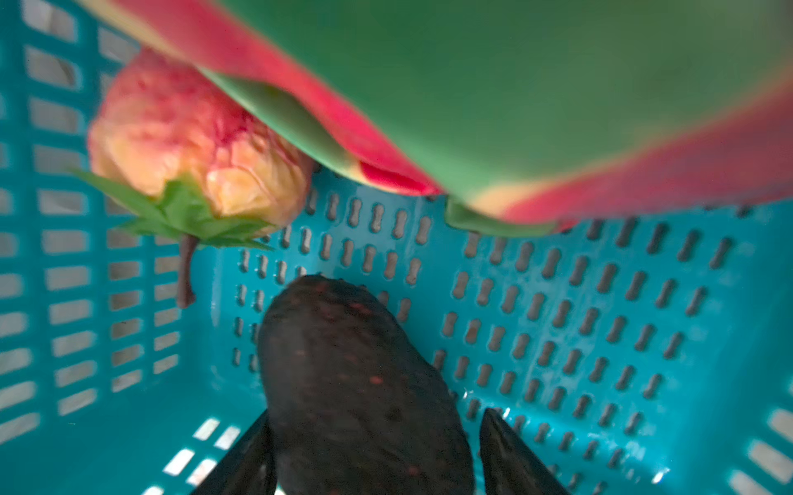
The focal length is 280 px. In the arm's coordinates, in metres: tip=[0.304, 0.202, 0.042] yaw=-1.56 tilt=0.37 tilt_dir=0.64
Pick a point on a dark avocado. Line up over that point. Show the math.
Dark avocado: at (356, 376)
Spot straight below the gripper: (380, 421)
Gap right in the image ≈ -0.004 m
Gap up in the image ≈ 0.022 m
Image right, in the arm's axes = (cos(yaw), sin(yaw)) = (cos(-1.56), sin(-1.56)) = (0.011, -1.000)
Image up, in the arm's axes = (-sin(yaw), cos(yaw)) = (1.000, 0.011)
Move = gap right · image right + gap up · image up = -0.004 · (0.011, -1.000) + 0.022 · (1.000, 0.011) = (0.022, 0.004) m
Goal = tip + move = (0.304, 0.202) + (0.022, 0.004) = (0.326, 0.206) m
Distance to move = √(0.022² + 0.004²) = 0.022 m
Lined up before the move (within 0.02 m)? 0.022 ≥ 0.02, so no
